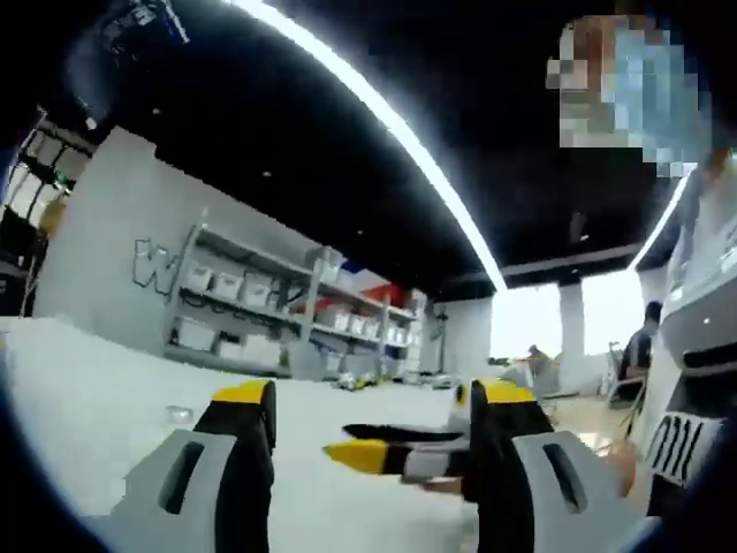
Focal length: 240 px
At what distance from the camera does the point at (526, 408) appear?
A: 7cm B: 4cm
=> A
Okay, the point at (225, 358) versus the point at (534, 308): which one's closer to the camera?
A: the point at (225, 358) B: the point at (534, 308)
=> A
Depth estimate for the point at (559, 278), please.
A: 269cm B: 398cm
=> B
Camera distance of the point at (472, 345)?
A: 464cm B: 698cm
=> A
